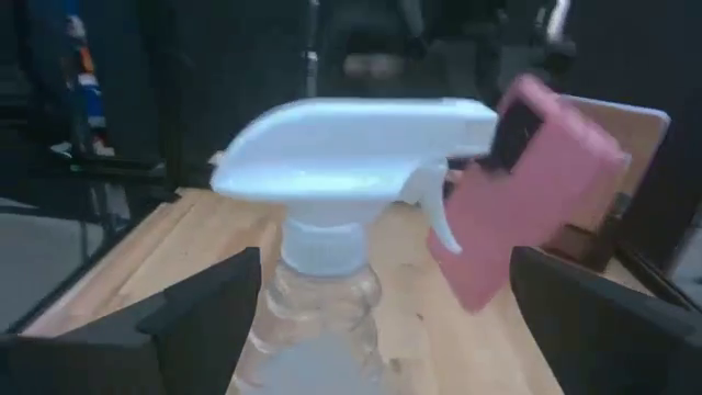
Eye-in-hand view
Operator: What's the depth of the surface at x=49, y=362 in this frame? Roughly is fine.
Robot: approximately 4 centimeters
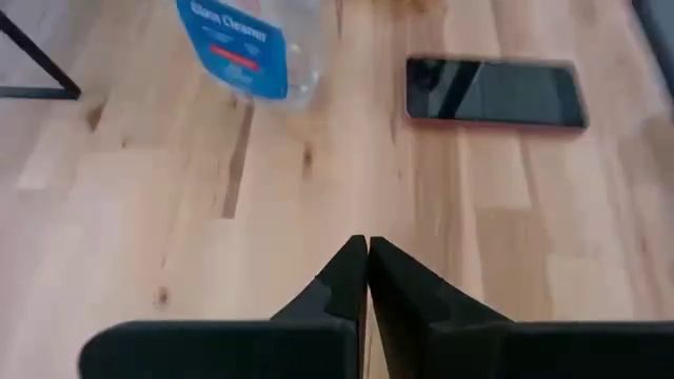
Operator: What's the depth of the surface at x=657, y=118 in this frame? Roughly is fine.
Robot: approximately 30 centimeters
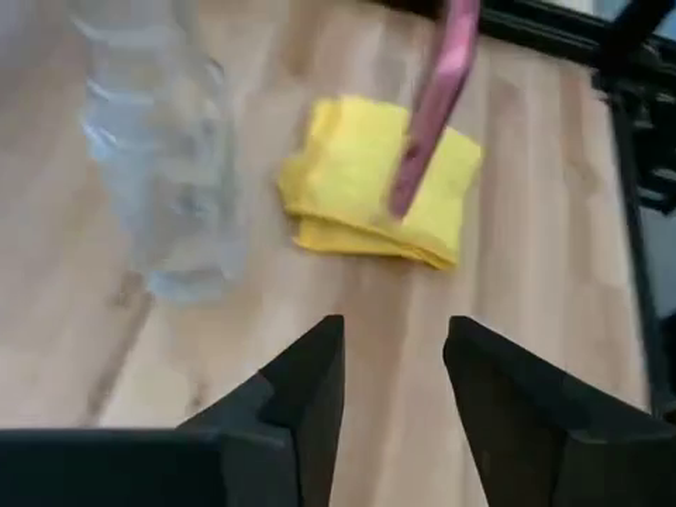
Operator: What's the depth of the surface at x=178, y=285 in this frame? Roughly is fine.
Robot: approximately 30 centimeters
